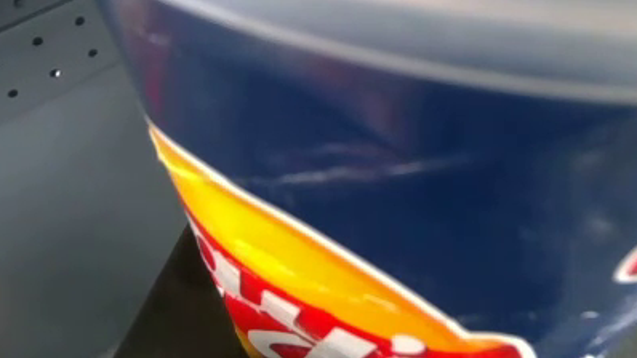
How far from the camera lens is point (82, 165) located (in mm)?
265

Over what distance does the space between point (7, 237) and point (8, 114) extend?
0.071 meters

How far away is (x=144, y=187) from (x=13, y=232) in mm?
61

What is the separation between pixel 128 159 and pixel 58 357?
0.100 m

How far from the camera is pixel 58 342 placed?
0.217 meters

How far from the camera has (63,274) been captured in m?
0.234

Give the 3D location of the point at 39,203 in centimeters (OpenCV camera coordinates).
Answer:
(-13.3, 1.2, 25.1)

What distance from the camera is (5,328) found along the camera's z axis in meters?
0.218

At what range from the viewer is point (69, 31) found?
0.878 ft

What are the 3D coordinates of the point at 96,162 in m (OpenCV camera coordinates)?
(-0.112, -0.009, 0.266)

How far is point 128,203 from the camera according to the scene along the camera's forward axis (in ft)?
0.841

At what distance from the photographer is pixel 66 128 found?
0.275m

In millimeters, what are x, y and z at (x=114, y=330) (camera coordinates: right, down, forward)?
(-86, 64, 223)

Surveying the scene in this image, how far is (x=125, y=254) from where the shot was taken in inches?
9.52

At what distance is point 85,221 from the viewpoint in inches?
9.78
